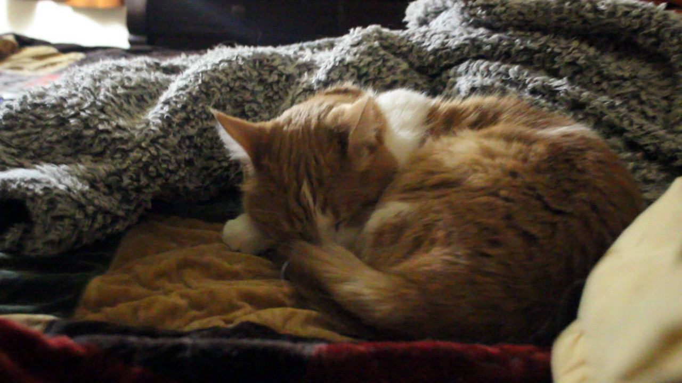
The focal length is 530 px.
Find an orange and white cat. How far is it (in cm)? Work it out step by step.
Pixel: (428, 208)
Edge pixels: (244, 187), (623, 228)
Apparent size = sqrt((623 - 244)^2 + (228 - 187)^2) = 381 px
Physical size: about 38.0 cm
Distance from the camera = focal length * physical size / apparent size = 530 * 38.0 / 381 = 52.9 cm
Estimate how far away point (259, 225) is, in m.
0.61
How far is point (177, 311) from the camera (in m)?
0.52
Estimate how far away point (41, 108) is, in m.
0.67
